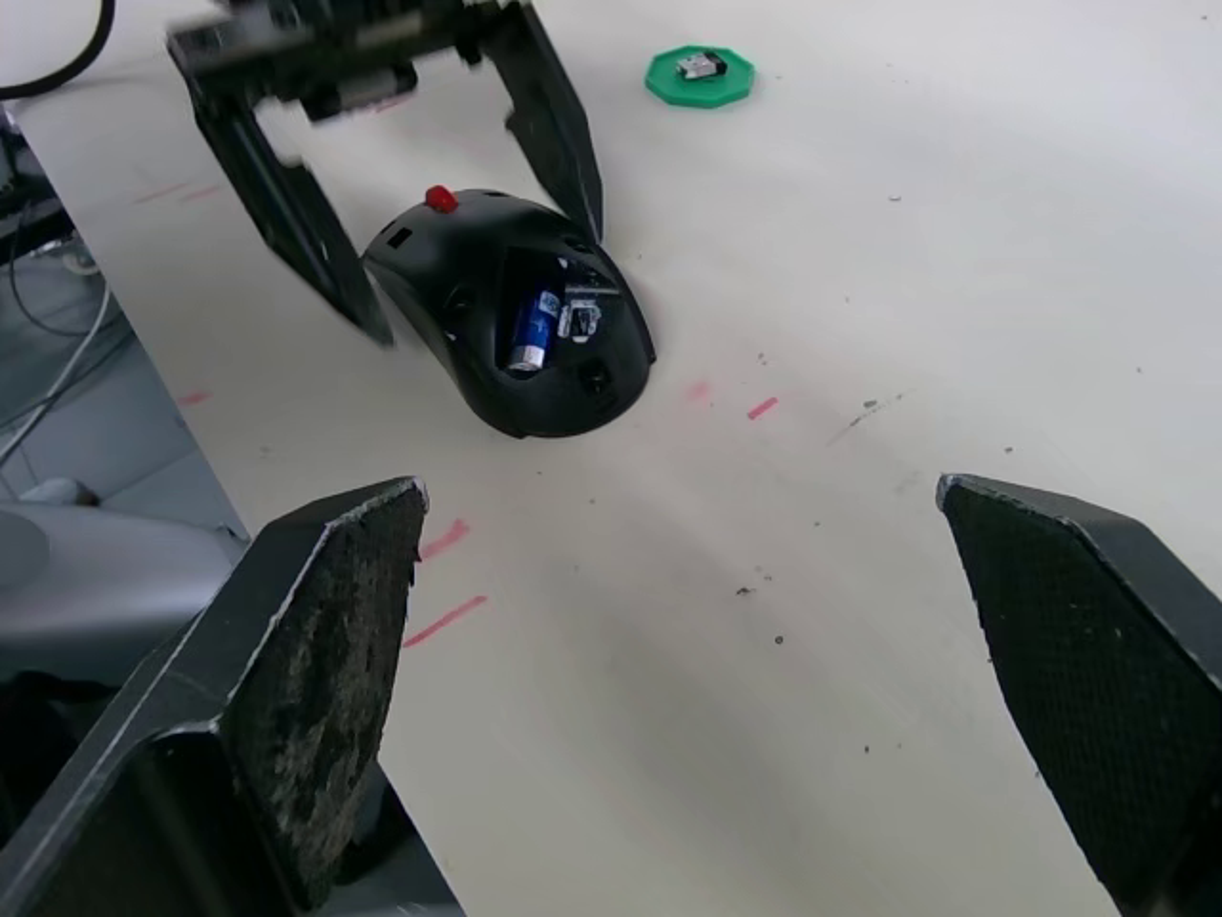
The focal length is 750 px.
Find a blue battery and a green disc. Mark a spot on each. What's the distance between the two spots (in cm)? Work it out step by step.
Blue battery: at (541, 310), depth ≈ 21.4 cm
Green disc: at (697, 94), depth ≈ 30.9 cm
Gap in the image plane ≈ 12.2 cm
Depth gap = 30.9 - 21.4 = 9.5 cm
Distance = √(gap in the image plane² + depth gap²) = √(12.2² + 9.5²) = 15.5 cm
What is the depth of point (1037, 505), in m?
0.081
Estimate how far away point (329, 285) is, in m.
0.201
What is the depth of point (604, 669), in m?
0.170
